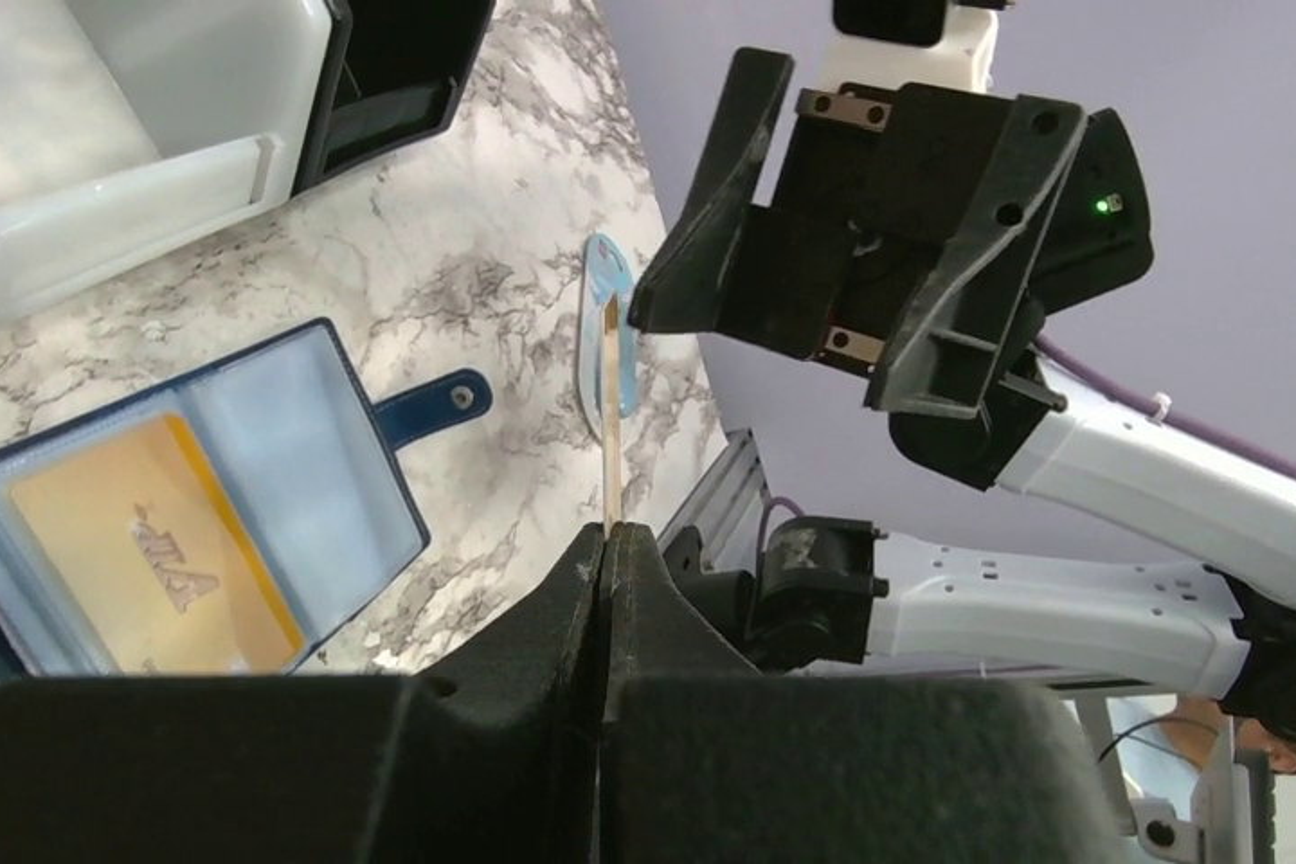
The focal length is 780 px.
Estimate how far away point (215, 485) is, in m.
0.240
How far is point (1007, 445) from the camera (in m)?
0.366
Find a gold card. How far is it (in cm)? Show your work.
Location: (128, 513)
Edge pixels: (83, 611), (241, 525)
Size in the image = √((241 − 83)² + (611 − 525)²) = 180 px
Real size ≈ 5.0 cm
Distance from the camera = focal length × real size ÷ size in the image = 780 × 5.0 ÷ 180 = 21.7 cm
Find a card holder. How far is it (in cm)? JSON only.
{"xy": [256, 440], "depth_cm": 25.6}
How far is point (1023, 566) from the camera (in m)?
0.455
